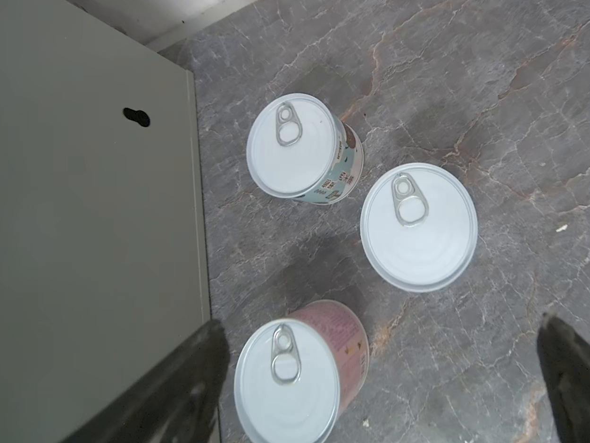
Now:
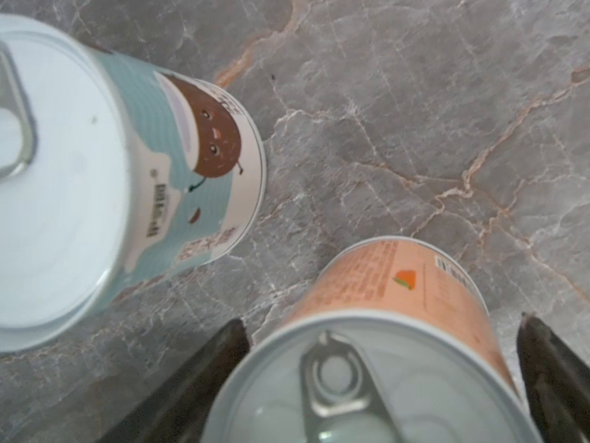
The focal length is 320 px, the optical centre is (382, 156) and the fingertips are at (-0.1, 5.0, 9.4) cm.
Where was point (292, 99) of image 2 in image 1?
[374, 123]
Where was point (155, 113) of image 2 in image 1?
[336, 120]
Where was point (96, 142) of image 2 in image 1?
[322, 129]
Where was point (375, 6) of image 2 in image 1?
[408, 79]
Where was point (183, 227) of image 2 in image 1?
[343, 161]
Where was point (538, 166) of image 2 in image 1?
[488, 137]
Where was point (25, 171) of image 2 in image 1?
[297, 141]
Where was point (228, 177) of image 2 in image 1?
[353, 150]
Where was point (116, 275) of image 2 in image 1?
[328, 170]
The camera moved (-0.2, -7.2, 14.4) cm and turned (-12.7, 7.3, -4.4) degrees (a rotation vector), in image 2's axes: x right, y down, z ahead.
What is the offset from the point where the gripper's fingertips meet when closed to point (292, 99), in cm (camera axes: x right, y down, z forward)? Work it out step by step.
In image 1: (374, 123)
Lens distortion: small
Without the rotation = (374, 123) rotated by (12.7, -7.3, 4.4) degrees = (337, 45)
Parallax in y = 45 − 99 = -54 px
Pixels from centre = 45 − 156 = -111 px
Depth = (focal length × move down − pixels from centre × move ahead) ÷ parallax = (320 × (-7.2) − (-111) × 14.4) ÷ (-54) = (-2304 − (-1598.4)) ÷ (-54) = -705.6 ÷ (-54) = 13.1 cm
Right of the camera = (x − centre x) × depth ÷ focal length = (292 − 382) × 13.1 ÷ 320 = -3.7 cm
Down from the camera = (y − centre y) × depth ÷ focal length = (99 − 156) × 13.1 ÷ 320 = -2.3 cm
Offset = (right, down, depth) − fingertips = (-3.7, -2.3, 13.1) − (-0.1, 5.0, 9.4) = (-3.6, -7.3, 3.7) cm
If I closed now, would that point be between the fingertips? no
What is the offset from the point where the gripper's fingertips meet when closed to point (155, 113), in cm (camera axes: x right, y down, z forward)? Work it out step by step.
In image 1: (336, 120)
Lens distortion: small
Without the rotation = (336, 120) rotated by (12.7, -7.3, 4.4) degrees = (296, 37)
Parallax in x = 296 − 155 = 141 px
Pixels from centre = 296 − 382 = -86 px
Depth = (focal length × move right − pixels from centre × move ahead) ÷ parallax = (320 × (-0.2) − (-86) × 14.4) ÷ 141 = (-64 − (-1238.4)) ÷ 141 = 1174.4 ÷ 141 = 8.3 cm
Right of the camera = (x − centre x) × depth ÷ focal length = (155 − 382) × 8.3 ÷ 320 = -5.9 cm
Down from the camera = (y − centre y) × depth ÷ focal length = (113 − 156) × 8.3 ÷ 320 = -1.1 cm
Offset = (right, down, depth) − fingertips = (-5.9, -1.1, 8.3) − (-0.1, 5.0, 9.4) = (-5.8, -6.1, -1.1) cm
If I closed now, would that point be between the fingertips? no
